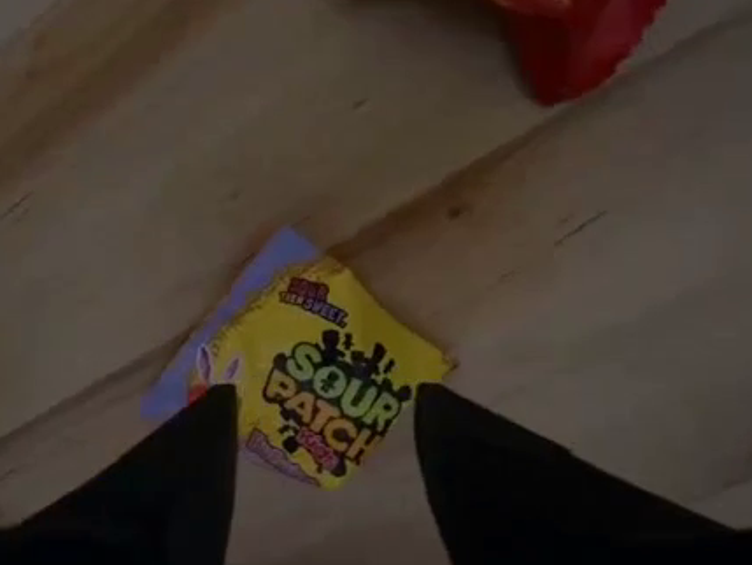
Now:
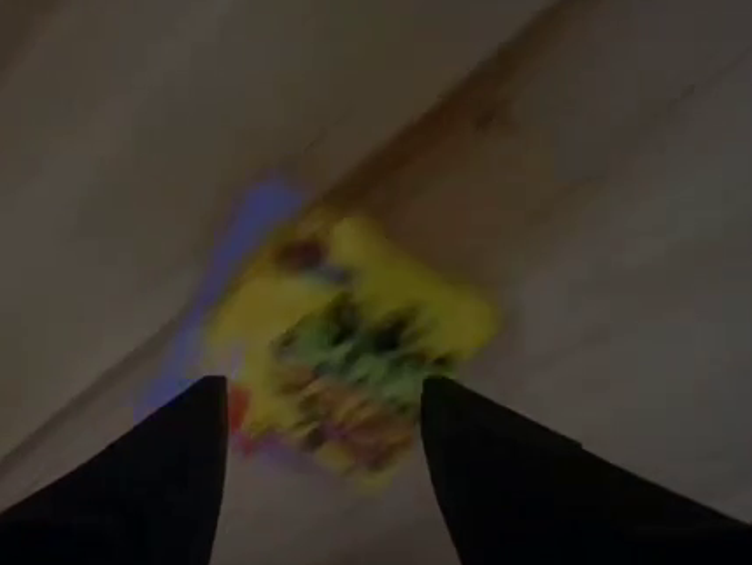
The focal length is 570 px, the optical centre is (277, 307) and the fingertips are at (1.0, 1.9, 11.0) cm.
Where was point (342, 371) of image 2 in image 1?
[322, 389]
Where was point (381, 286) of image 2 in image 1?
[361, 328]
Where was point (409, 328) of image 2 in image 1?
[382, 361]
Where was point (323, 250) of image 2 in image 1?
[322, 293]
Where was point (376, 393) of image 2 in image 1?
[347, 410]
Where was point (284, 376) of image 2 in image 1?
[275, 388]
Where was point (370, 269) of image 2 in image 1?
[356, 313]
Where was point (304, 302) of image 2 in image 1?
[305, 328]
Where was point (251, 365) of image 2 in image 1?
[249, 377]
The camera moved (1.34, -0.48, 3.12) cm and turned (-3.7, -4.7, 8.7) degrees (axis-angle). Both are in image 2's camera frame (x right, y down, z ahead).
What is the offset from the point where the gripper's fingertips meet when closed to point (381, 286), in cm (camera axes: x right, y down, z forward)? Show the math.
Match in image 1: (361, 328)
Lens distortion: small
With the camera's turn undone = (361, 328) rotated by (3.7, 4.7, -8.7) degrees = (409, 275)
Shift in x = 409 − 381 = 28 px
Pixels from centre = 409 − 277 = 132 px
Depth = (focal length × move right − pixels from centre × move ahead) ÷ shift = (570 × 1.34 − 132 × 3.12) ÷ 28 = (763.8 − 411.84) ÷ 28 = 351.96 ÷ 28 = 12.6 cm
Right of the camera = (x − centre x) × depth ÷ focal length = (381 − 277) × 12.6 ÷ 570 = 2.3 cm
Down from the camera = (y − centre y) × depth ÷ focal length = (286 − 307) × 12.6 ÷ 570 = -0.5 cm
Offset = (right, down, depth) − fingertips = (2.3, -0.5, 12.6) − (1.0, 1.9, 11.0) = (1.3, -2.4, 1.6) cm
Between the fingers? no
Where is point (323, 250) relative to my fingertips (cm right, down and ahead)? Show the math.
Match in image 1: (322, 293)
Lens distortion: small
With the camera's turn undone = (322, 293) rotated by (3.7, 4.7, -8.7) degrees = (364, 246)
Shift in x = 364 − 323 = 41 px
Pixels from centre = 364 − 277 = 87 px
Depth = (focal length × move right − pixels from centre × move ahead) ÷ shift = (570 × 1.34 − 87 × 3.12) ÷ 41 = (763.8 − 271.44) ÷ 41 = 492.36 ÷ 41 = 12.0 cm
Right of the camera = (x − centre x) × depth ÷ focal length = (323 − 277) × 12.0 ÷ 570 = 1.0 cm
Down from the camera = (y − centre y) × depth ÷ focal length = (250 − 307) × 12.0 ÷ 570 = -1.2 cm
Offset = (right, down, depth) − fingertips = (1.0, -1.2, 12.0) − (1.0, 1.9, 11.0) = (0.0, -3.1, 1.0) cm
Between the fingers? no
